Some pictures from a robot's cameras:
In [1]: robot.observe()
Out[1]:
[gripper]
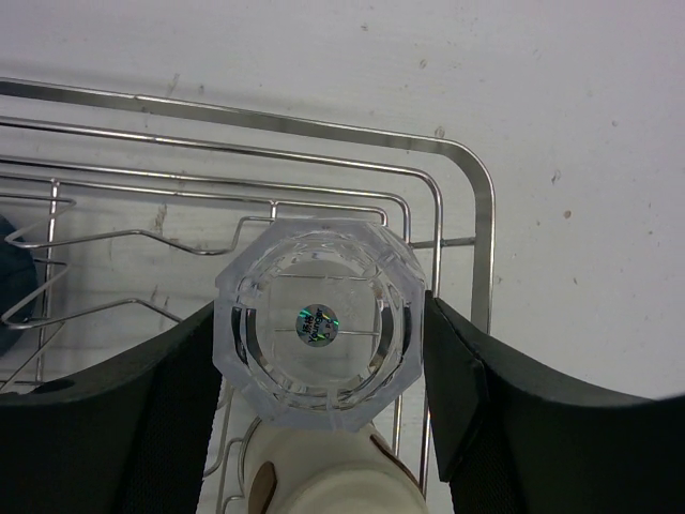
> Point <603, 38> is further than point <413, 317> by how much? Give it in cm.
About 17.1 centimetres
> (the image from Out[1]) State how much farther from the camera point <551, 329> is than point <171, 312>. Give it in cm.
About 4.7 centimetres
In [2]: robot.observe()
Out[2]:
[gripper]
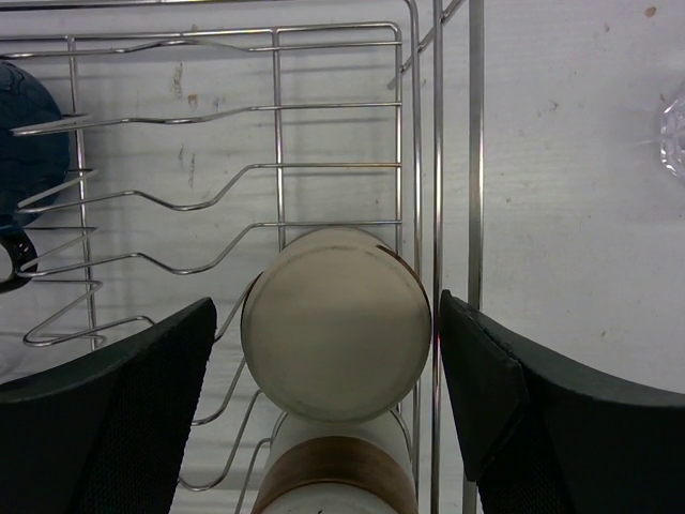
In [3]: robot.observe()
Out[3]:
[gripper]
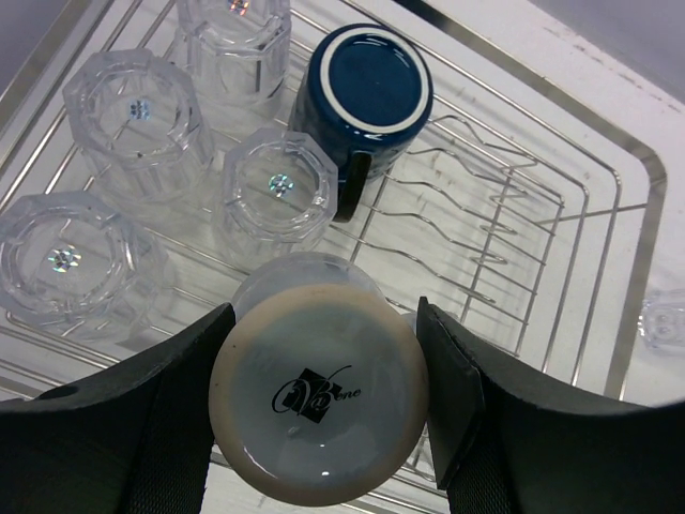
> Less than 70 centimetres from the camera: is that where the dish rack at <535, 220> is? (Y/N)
Y
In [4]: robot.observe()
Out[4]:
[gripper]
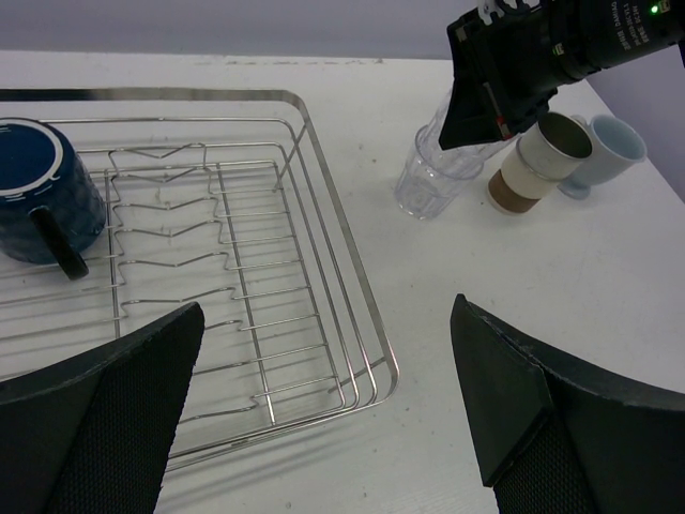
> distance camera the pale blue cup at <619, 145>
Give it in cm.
About 58.2 centimetres
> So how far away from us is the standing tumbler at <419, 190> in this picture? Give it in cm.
About 47.6 centimetres
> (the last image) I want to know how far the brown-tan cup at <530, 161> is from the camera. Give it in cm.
About 49.3 centimetres
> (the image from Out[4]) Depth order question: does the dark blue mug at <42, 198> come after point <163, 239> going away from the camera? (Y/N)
N
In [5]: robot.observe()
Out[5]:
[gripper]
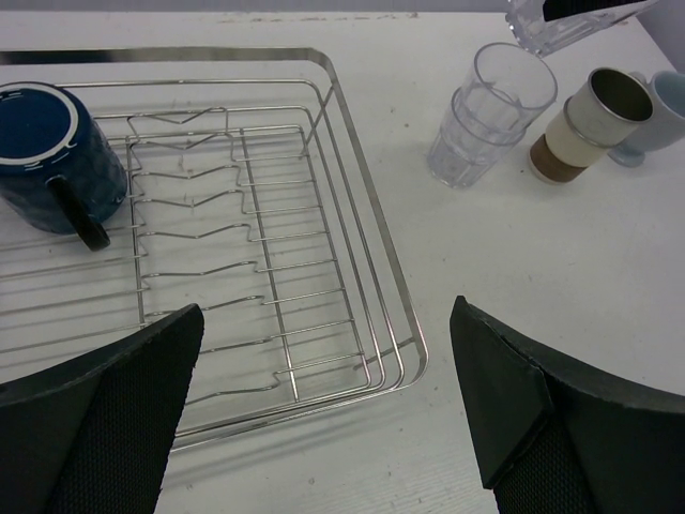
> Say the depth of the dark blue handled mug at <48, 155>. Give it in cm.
About 27.7 centimetres
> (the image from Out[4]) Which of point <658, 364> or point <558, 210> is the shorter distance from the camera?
Point <658, 364>
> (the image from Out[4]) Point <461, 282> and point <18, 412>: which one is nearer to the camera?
Point <18, 412>
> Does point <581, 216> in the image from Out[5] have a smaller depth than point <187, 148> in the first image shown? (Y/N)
N
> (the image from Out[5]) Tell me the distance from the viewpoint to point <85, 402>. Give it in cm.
About 8.4 centimetres
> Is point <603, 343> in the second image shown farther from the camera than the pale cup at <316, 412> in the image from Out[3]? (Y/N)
Y
